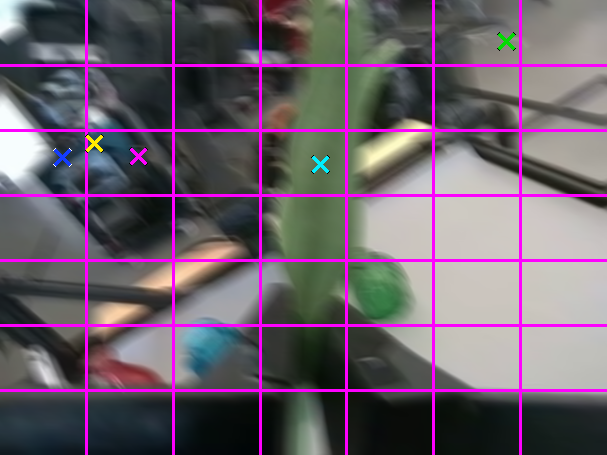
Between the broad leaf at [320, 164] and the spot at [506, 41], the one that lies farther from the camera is the spot at [506, 41].
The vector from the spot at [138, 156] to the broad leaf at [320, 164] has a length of 2.7 metres.
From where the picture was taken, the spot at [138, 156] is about 2.5 metres away.
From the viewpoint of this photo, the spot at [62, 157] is 2.3 metres away.
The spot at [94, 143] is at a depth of 2.3 metres.
